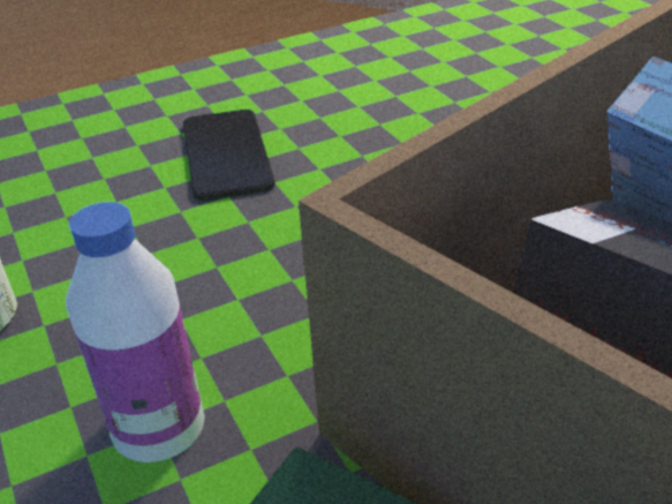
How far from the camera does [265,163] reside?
71.9 cm

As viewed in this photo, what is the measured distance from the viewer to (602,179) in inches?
22.92

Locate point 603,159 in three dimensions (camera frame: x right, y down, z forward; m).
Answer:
(0.192, -0.066, 0.569)

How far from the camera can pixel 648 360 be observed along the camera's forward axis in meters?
0.324

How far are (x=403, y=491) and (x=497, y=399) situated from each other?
0.413ft

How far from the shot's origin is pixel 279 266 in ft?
2.006

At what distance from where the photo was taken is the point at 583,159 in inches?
21.46

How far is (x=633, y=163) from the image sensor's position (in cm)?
39.5

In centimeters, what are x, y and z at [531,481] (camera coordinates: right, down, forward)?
(8.5, 9.9, 34.0)

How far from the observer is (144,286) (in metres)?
0.406

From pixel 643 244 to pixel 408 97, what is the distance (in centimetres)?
51.5

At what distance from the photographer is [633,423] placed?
279 millimetres
